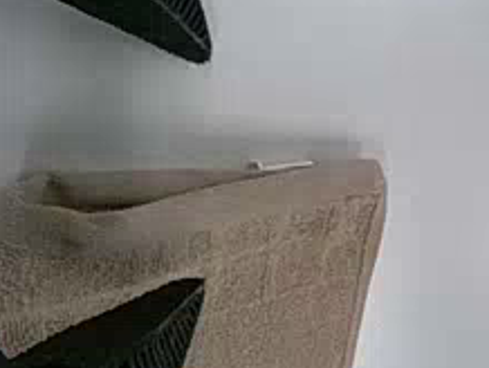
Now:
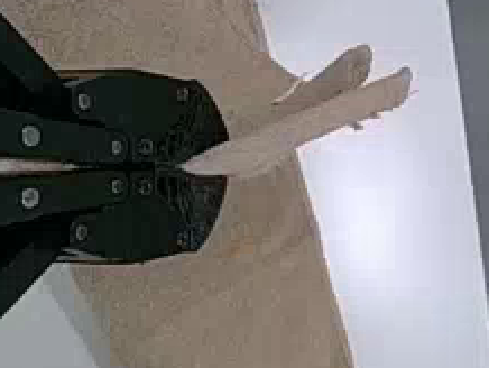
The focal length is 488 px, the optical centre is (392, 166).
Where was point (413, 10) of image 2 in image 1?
[479, 366]
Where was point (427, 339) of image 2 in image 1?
out of view
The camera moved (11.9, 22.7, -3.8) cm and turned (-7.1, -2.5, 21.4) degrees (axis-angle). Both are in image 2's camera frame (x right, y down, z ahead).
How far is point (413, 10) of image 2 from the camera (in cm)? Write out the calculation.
Match in image 1: (479, 366)
Lens distortion: small
Corrected for the turn = (479, 366) rotated by (7.1, 2.5, -21.4) degrees = (552, 254)
Parallax in y = 254 - 10 = 244 px
Pixels from centre = 254 - 166 = 88 px
Depth = (focal length × move down - pixels from centre × move ahead) / parallax = (488 × 22.7 - 88 × (-3.8)) / 244 = (11077.6 - (-334.4)) / 244 = 11412 / 244 = 46.8 cm
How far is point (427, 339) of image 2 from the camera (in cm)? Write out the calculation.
Match in image 1: out of view, so can't triangulate
Depth ≈ 56.4 cm
